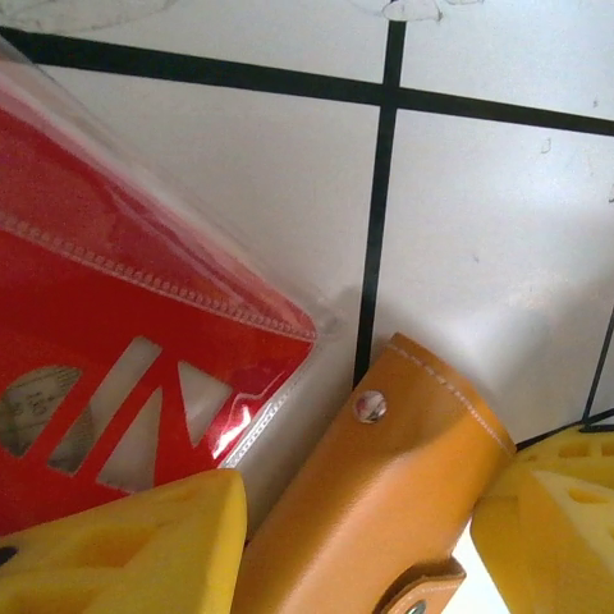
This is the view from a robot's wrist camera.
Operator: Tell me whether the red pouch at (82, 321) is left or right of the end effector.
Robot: left
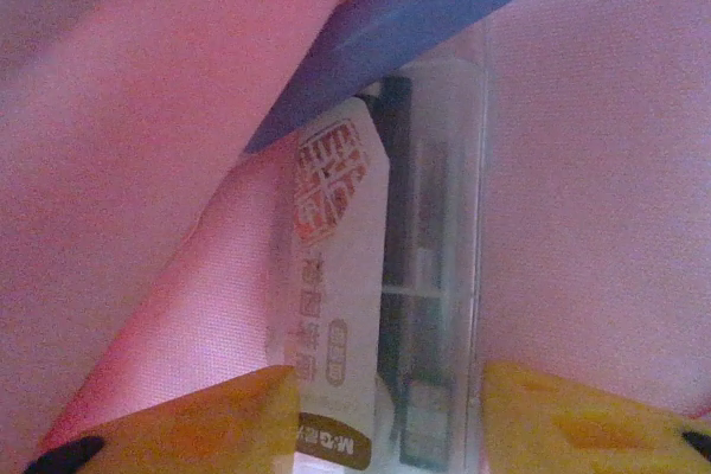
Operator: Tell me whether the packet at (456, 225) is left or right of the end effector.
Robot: right
